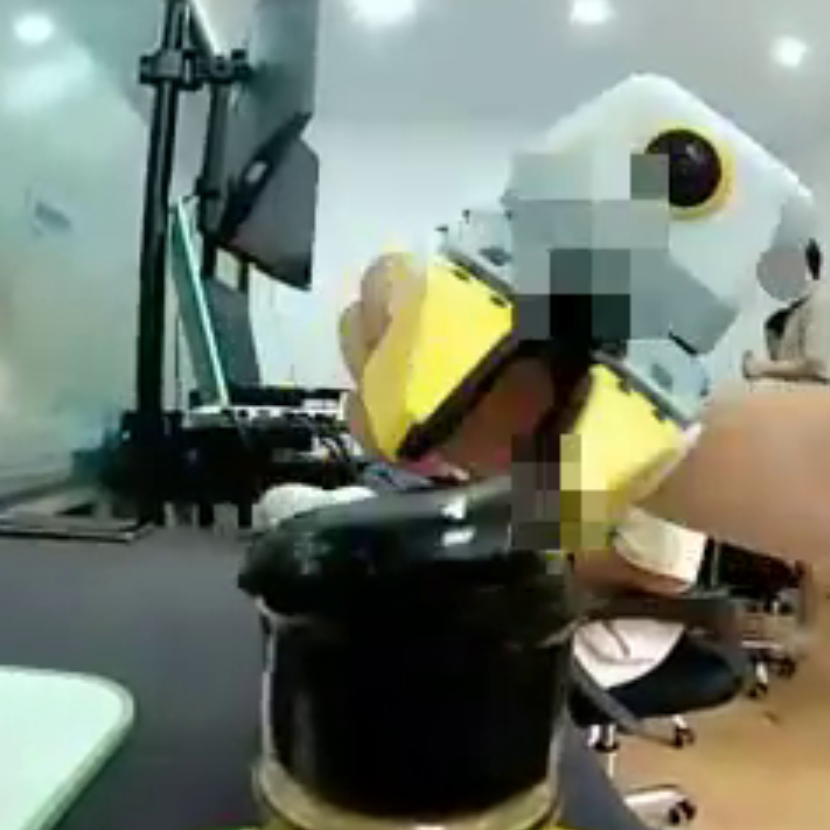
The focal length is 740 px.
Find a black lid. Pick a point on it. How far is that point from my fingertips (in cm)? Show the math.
Where the fingertips would meet: pixel (358, 815), depth ≈ 12.4 cm
Black lid: pixel (415, 674), depth ≈ 7.7 cm
Forward = object depth − fingertip depth = 7.7 − 12.4 = -4.7 cm
Right of the fingertips ≈ 0.7 cm
Down from the fingertips ≈ -3.5 cm
Total distance = √(forward² + right² + down²) = √((-4.7)² + 0.7² + (-3.5)²) = 5.9 cm
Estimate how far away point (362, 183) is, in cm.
316.9
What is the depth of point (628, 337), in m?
0.190
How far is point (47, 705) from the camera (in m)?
0.281
